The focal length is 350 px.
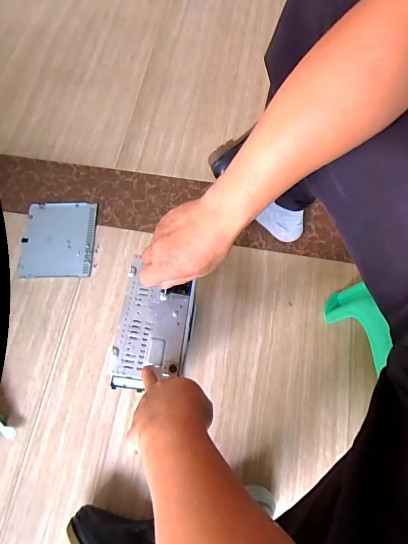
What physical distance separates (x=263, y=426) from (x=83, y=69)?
1008 mm

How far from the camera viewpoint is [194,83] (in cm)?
92.8

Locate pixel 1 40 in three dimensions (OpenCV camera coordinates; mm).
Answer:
(-587, -670, 1004)

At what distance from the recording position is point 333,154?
318 millimetres

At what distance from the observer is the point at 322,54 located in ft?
0.921

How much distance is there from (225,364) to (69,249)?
1.369 feet

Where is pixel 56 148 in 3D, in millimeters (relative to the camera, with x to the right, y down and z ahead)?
(-367, -306, 860)

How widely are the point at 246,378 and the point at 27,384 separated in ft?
1.395

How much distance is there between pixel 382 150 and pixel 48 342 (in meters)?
0.659

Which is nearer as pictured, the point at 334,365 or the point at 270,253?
the point at 334,365

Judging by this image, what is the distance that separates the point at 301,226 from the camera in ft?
2.307

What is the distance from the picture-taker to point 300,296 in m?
0.716

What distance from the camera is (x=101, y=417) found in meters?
0.644

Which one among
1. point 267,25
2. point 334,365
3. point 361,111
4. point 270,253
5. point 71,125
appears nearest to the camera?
point 361,111

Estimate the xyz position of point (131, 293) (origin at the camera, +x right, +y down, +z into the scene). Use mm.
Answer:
(-107, 32, 513)

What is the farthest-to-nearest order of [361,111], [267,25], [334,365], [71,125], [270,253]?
[267,25] > [71,125] > [270,253] > [334,365] > [361,111]

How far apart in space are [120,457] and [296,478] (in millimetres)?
308

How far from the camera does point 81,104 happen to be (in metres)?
0.910

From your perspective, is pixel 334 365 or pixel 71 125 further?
pixel 71 125

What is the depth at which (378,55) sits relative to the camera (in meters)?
0.256

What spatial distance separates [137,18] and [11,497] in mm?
1224

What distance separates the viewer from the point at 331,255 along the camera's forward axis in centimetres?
74.5

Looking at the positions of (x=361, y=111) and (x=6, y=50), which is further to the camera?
(x=6, y=50)
